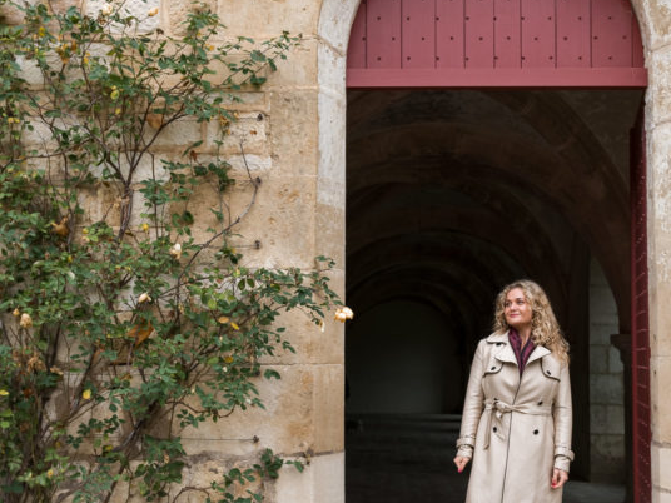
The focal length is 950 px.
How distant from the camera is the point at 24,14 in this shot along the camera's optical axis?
398 centimetres

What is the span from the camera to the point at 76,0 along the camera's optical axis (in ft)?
13.1

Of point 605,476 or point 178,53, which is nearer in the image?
point 178,53

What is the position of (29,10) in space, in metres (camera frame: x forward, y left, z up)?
(3.86, 1.23, 0.97)

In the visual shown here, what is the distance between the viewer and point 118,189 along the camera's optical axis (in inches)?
154

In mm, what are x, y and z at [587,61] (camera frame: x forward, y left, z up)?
(4218, -1122, 843)

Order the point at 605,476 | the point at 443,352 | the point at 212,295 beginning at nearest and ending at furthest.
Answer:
the point at 212,295 → the point at 605,476 → the point at 443,352

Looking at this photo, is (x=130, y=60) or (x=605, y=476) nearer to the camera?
(x=130, y=60)

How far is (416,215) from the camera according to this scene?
13526mm

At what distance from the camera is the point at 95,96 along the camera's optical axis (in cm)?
391

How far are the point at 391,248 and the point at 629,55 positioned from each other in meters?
11.9

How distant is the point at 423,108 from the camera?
8268 millimetres

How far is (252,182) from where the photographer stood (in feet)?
12.8

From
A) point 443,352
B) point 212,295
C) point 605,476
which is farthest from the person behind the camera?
point 443,352

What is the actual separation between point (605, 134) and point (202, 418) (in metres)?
4.67

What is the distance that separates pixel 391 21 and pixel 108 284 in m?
1.71

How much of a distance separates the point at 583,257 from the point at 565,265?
0.71m

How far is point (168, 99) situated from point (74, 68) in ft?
1.47

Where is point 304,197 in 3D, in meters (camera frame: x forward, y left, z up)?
(3.88, 0.12, 0.22)

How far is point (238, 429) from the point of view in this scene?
150 inches

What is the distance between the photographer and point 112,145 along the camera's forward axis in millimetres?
3901

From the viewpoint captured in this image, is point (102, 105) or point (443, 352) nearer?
point (102, 105)

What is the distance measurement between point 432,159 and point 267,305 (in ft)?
21.3
